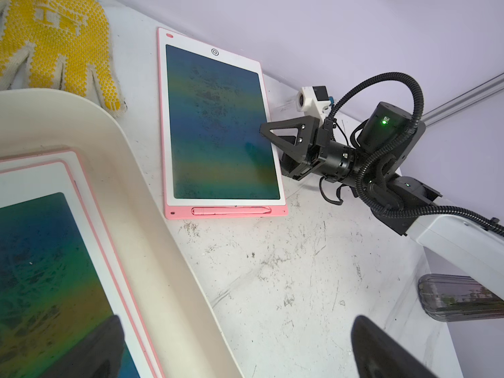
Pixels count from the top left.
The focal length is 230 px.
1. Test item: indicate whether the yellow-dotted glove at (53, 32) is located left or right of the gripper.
left
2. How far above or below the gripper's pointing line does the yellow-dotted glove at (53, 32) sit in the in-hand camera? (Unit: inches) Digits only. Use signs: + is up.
5
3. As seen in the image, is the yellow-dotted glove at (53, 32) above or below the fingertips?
above
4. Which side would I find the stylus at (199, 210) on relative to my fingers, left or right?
left
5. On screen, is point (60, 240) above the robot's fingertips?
yes
